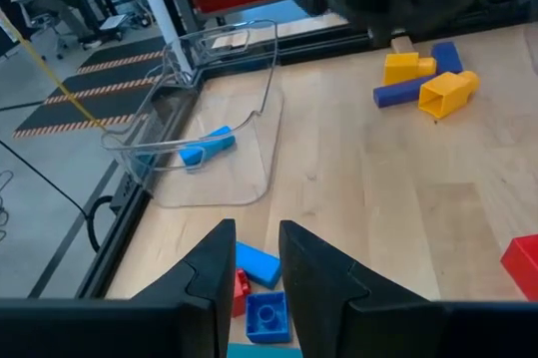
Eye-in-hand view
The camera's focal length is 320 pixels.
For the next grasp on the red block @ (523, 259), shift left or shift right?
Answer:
right
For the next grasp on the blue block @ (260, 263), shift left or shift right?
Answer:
right
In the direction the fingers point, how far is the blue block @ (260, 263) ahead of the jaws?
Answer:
about 150 millimeters
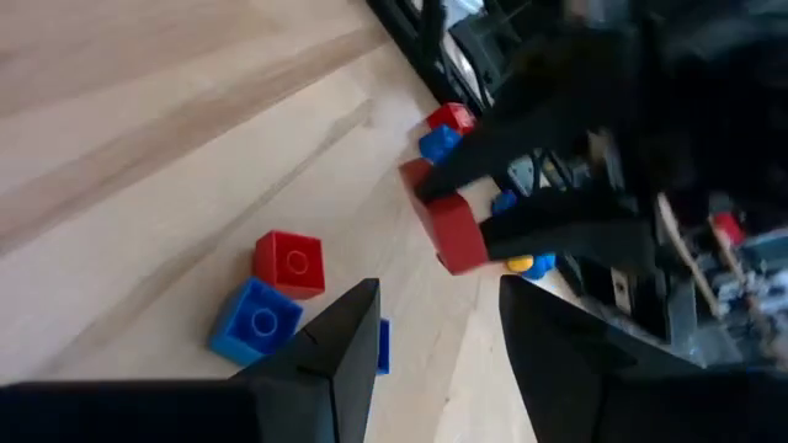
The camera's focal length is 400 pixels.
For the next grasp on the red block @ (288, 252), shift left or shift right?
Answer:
left
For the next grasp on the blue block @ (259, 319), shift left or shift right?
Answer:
left
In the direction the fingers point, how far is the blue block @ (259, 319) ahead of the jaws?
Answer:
about 66 millimeters
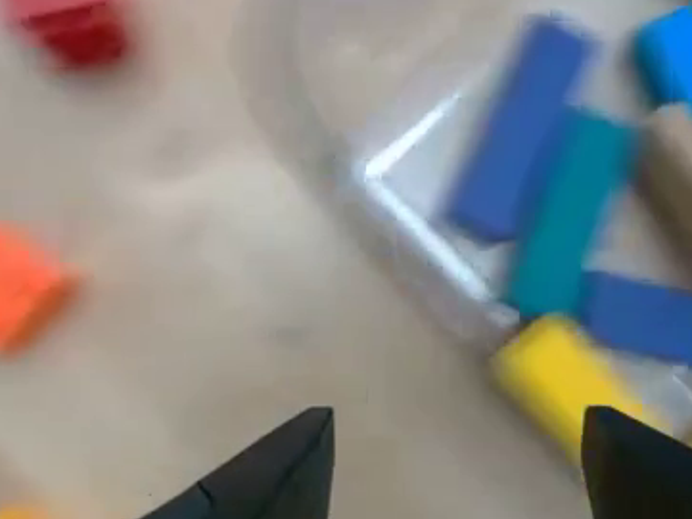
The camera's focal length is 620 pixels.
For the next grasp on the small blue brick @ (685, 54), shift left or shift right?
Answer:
right
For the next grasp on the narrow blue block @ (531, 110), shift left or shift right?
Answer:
right
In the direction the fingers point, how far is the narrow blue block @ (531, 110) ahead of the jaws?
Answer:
about 125 millimeters
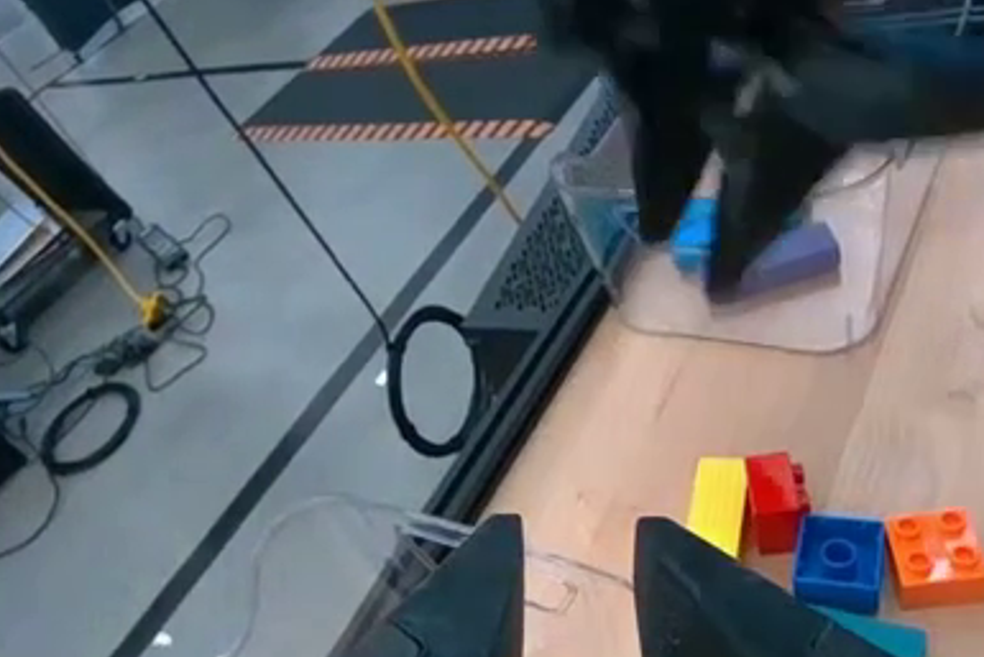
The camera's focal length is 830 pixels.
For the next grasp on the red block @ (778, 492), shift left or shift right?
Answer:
right
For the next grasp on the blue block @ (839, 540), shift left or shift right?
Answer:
right
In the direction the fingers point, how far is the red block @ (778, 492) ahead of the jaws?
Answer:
about 227 millimeters
